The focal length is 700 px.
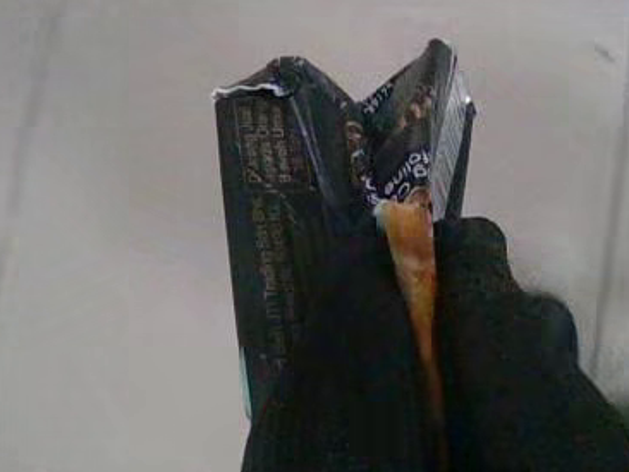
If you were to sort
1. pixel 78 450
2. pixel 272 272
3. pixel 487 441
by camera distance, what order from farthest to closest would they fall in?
pixel 78 450, pixel 272 272, pixel 487 441

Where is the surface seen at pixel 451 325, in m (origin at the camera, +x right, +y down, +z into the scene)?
(0.015, 0.010, 0.075)

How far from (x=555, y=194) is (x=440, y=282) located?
1.758 ft

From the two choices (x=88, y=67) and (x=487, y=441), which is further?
(x=88, y=67)

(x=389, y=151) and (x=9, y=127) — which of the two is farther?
(x=9, y=127)

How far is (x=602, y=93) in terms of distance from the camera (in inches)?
22.74

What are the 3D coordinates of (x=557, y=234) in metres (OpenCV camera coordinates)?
(0.206, -0.002, 0.580)

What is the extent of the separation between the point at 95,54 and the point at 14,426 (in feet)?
1.177

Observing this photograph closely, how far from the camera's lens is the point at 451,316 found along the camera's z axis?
0.251 feet

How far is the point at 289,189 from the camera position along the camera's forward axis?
0.114 meters

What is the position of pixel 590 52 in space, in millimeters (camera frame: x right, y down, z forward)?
(238, -159, 581)

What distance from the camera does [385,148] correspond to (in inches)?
4.49

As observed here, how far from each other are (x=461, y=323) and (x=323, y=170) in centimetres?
4.7

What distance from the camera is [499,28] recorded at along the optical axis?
59.3cm

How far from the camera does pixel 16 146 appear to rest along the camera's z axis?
0.681 metres

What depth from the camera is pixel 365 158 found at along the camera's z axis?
0.378 ft

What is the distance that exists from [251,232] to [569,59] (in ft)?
1.788

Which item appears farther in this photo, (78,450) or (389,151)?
(78,450)

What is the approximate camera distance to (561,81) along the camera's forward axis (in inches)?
22.98

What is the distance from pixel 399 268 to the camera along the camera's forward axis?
82mm

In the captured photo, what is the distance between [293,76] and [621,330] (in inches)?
20.55

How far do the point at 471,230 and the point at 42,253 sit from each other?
642 millimetres

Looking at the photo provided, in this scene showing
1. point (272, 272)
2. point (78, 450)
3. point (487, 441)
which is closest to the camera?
point (487, 441)
